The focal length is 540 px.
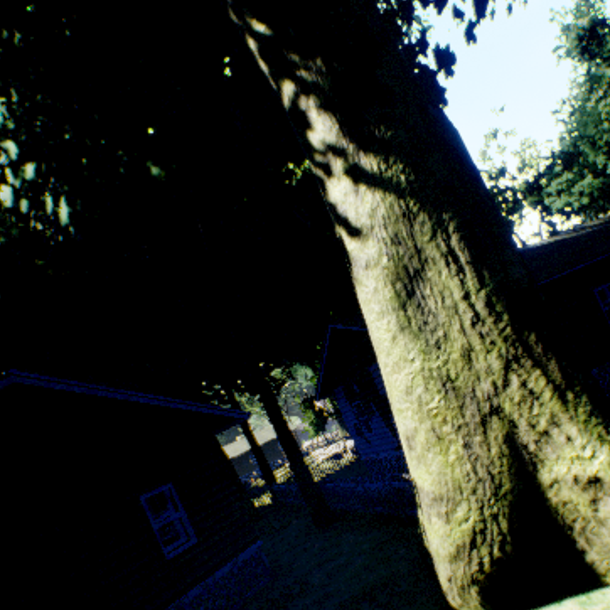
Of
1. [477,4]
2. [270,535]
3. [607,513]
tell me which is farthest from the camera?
[270,535]

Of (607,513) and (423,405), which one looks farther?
(423,405)

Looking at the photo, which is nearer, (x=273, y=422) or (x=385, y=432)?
(x=273, y=422)

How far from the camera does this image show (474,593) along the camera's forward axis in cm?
639

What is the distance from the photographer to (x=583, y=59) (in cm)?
5262

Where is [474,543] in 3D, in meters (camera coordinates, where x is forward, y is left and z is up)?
(6.49, -2.22, -3.14)

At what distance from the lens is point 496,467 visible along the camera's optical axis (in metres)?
6.45

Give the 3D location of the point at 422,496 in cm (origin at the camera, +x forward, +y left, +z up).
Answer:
(738, -170, -279)

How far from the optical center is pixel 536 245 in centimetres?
2345

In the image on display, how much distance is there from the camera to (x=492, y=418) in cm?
657

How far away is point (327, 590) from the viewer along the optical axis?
10.9 meters

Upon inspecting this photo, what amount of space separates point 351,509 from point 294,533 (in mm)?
3062

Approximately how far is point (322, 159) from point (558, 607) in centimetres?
707

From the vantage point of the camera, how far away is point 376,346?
8029 millimetres

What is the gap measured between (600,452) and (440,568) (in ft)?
9.59

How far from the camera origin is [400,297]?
24.9 ft

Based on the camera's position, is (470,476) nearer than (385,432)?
Yes

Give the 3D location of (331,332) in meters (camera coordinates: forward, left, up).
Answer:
(21.23, -1.12, -1.19)

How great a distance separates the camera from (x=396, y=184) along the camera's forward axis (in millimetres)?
7541

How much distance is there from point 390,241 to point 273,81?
3.41m

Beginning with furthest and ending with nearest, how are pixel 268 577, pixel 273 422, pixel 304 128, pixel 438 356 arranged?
pixel 273 422, pixel 268 577, pixel 304 128, pixel 438 356

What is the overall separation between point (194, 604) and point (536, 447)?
9666 millimetres

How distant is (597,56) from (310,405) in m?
42.6
